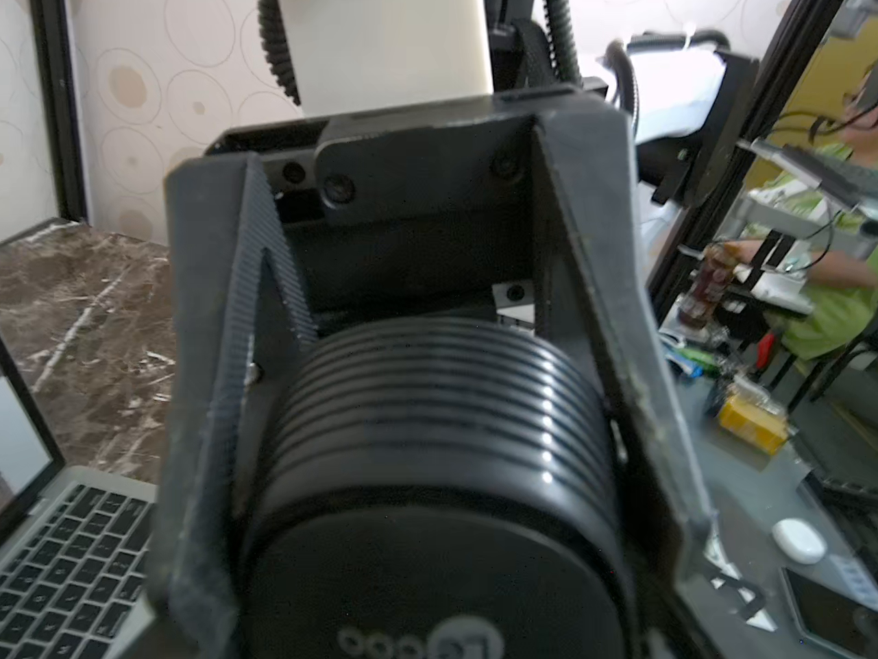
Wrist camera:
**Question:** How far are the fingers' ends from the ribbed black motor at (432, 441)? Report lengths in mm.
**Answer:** 53

